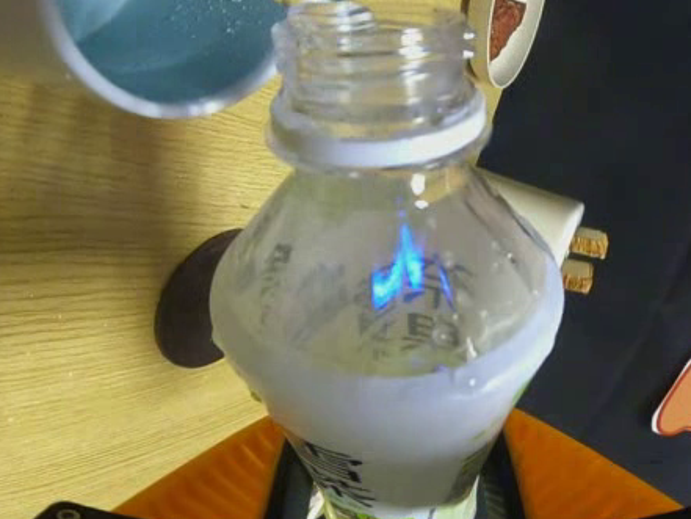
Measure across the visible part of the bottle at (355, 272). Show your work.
True size ≈ 5.9 cm
Opposite edges: (233, 242), (559, 323)
Size in pixels = √((559 − 233)² + (323 − 242)²) = 336 px
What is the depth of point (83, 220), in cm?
18.8
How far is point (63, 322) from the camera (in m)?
0.190
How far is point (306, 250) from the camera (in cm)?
7.9
